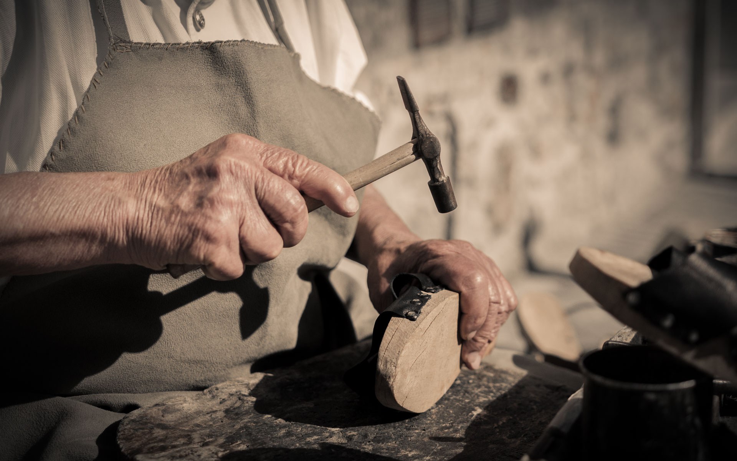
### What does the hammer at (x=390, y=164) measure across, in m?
0.12 m

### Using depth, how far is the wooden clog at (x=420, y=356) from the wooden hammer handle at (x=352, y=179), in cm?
16 cm

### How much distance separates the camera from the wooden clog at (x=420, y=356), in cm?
49 cm

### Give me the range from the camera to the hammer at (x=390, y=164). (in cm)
55 cm

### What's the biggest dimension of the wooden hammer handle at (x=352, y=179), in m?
0.23 m

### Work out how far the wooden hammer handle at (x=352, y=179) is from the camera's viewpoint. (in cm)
55 cm

